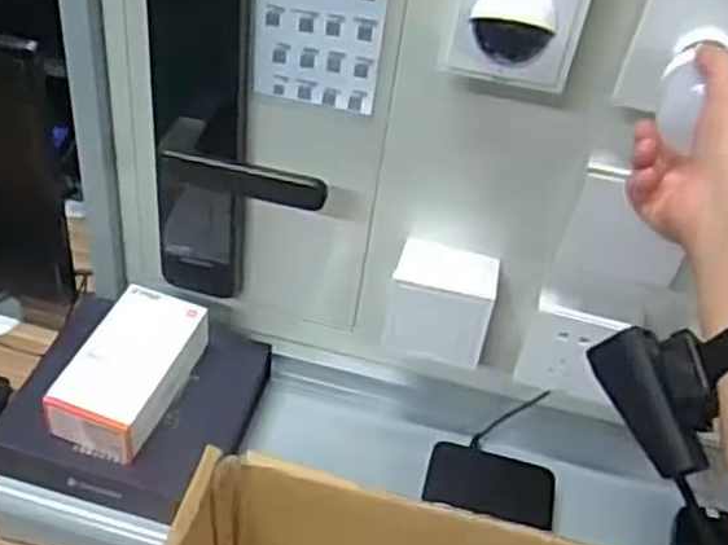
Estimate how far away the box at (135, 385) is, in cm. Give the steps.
Edge pixels: (182, 299), (76, 449)
True size: about 16.7 cm
Apparent size = sqrt((182 - 76)^2 + (449 - 299)^2) = 184 px
Focal length: about 880 px
Depth = focal length * true size / apparent size = 880 * 16.7 / 184 = 79.9 cm
